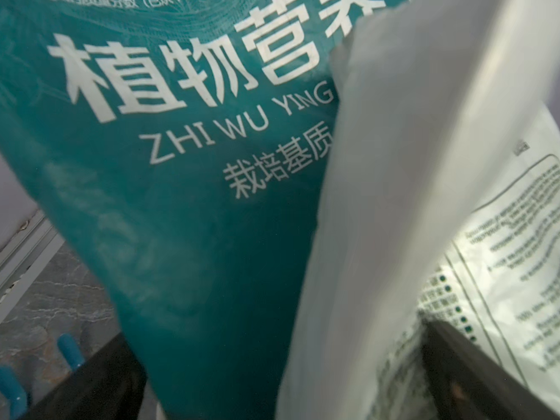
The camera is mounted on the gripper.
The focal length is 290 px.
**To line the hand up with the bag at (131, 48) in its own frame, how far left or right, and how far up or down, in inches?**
Left 1.9 in; up 3.2 in.

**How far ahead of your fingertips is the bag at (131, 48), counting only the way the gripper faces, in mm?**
38 mm.

